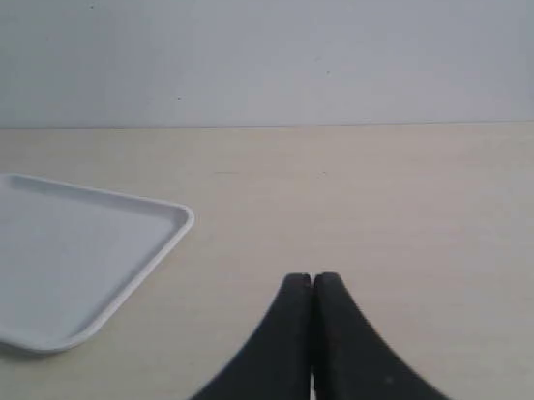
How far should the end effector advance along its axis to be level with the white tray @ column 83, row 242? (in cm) Approximately 29.8 centimeters.
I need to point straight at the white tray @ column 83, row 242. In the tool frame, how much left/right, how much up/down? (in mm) Move 206 millimeters to the left and 140 millimeters down.
